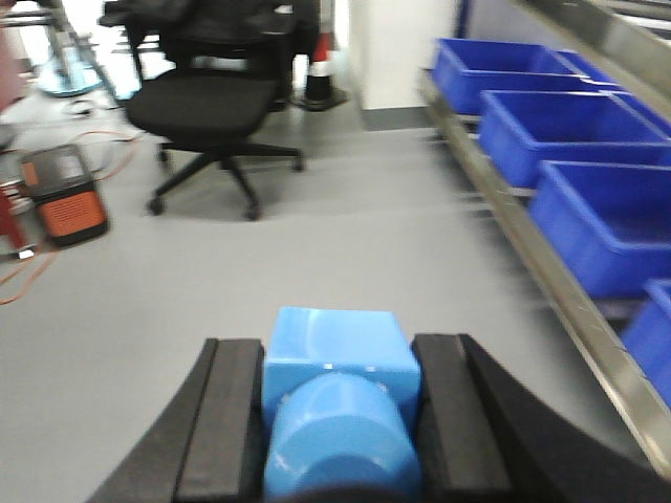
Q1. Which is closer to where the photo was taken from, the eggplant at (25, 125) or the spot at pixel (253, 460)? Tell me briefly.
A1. There isn't an eggplant in this view.

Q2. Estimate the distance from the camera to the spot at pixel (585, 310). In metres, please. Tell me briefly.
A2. It's about 1.14 m away.

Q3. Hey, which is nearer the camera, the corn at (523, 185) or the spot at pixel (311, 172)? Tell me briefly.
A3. I don't see the corn anywhere in the frame.

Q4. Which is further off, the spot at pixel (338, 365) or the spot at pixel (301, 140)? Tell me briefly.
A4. The spot at pixel (301, 140).

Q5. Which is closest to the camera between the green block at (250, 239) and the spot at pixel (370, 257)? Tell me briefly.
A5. I can't find the green block in this picture.

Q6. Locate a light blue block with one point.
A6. (338, 340)

